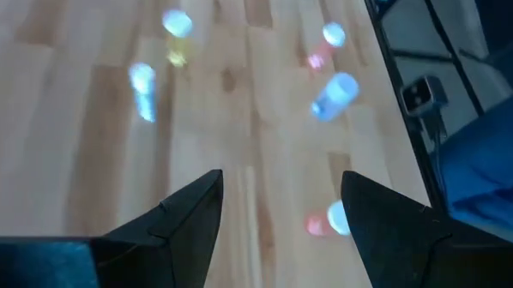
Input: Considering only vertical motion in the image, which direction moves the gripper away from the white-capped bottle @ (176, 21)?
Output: down
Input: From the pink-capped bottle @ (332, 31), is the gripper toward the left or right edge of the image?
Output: left
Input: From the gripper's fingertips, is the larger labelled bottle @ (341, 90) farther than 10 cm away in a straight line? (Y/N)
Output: Y
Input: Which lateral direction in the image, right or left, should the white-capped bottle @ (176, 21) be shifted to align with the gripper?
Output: right
